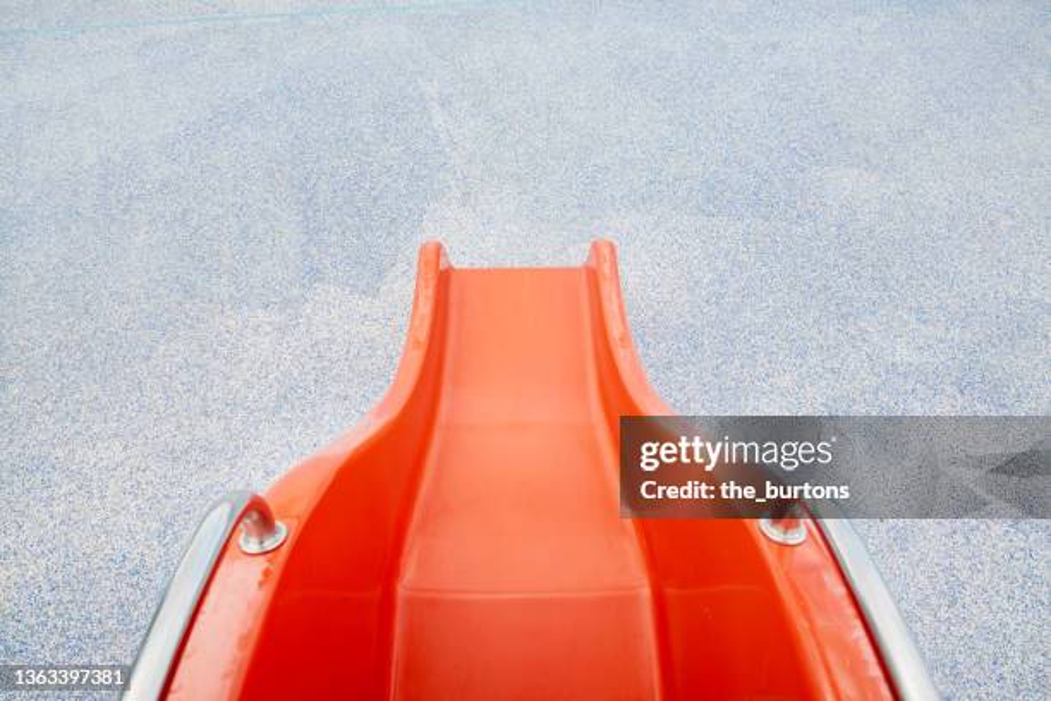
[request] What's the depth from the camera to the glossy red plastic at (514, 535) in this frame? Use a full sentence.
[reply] The glossy red plastic at (514, 535) lies at roughly 38.5 in from the camera.
